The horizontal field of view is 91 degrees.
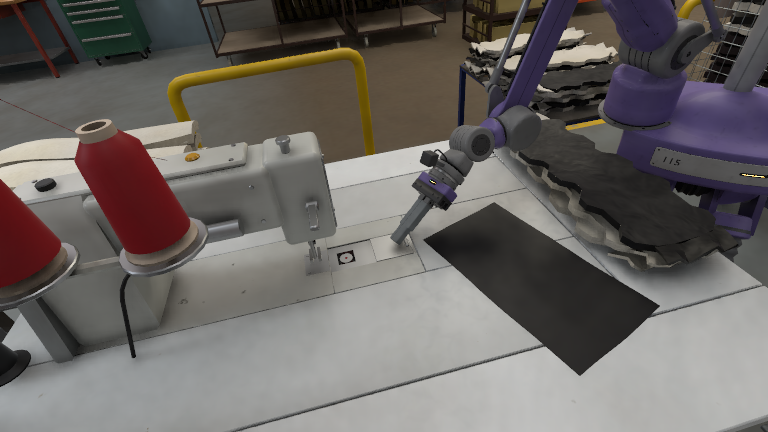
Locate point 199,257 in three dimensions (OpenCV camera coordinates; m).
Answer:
(-0.385, 0.087, 0.796)

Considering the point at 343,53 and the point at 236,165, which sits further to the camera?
the point at 343,53

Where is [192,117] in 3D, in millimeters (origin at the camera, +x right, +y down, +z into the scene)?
(-1692, -870, 3372)

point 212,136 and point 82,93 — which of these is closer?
point 212,136

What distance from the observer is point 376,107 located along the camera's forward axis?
3.192m

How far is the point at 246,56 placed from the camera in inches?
189.28

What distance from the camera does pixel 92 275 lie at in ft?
1.903

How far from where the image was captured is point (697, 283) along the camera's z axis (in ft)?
2.091

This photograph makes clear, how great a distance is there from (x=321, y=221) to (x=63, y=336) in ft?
1.471

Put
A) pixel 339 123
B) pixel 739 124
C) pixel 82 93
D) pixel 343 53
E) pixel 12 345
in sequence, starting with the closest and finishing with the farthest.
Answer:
pixel 12 345 < pixel 739 124 < pixel 343 53 < pixel 339 123 < pixel 82 93

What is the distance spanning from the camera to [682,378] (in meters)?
0.518

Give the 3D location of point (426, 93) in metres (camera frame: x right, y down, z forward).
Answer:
(0.372, -1.071, 3.337)

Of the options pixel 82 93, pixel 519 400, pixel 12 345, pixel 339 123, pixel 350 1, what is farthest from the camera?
pixel 350 1

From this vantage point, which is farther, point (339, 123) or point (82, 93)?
point (82, 93)

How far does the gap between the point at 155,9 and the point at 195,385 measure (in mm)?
6191

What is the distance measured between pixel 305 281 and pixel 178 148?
2.447 ft

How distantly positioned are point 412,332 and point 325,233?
0.221 metres

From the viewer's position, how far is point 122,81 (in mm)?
4422

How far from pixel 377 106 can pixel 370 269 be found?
2682 millimetres

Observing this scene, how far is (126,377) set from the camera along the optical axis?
592 mm

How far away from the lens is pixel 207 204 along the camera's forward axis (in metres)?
0.570

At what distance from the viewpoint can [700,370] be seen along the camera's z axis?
1.721 ft

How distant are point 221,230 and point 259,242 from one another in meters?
0.252
